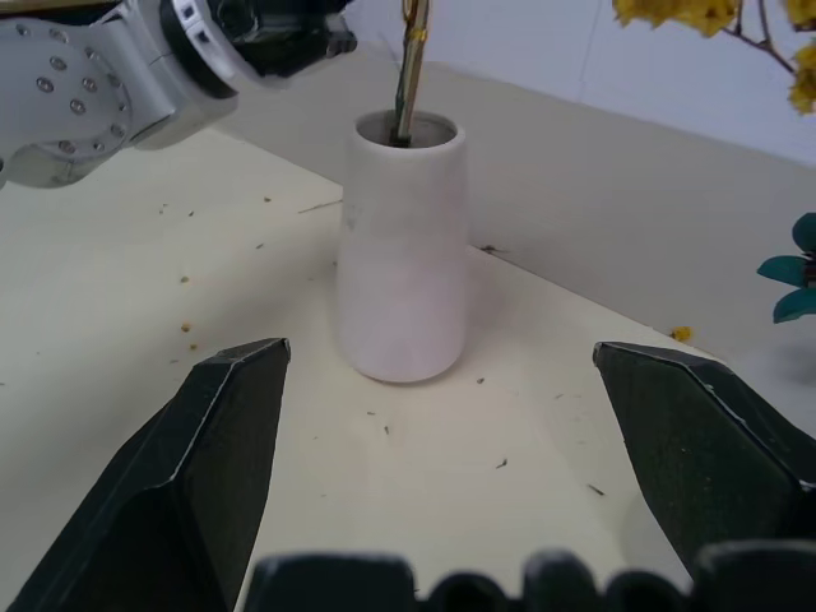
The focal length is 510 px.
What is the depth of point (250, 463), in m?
0.078
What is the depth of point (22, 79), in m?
0.177
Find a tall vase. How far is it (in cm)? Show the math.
Pixel: (402, 247)
Opposite edges: (341, 246), (466, 247)
Size in pixels = √((466 − 341)² + (247 − 246)²) = 125 px
Physical size ≈ 6.5 cm
Depth = focal length × physical size ÷ size in pixels = 510 × 6.5 ÷ 125 = 26.5 cm
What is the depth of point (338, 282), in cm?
28.4
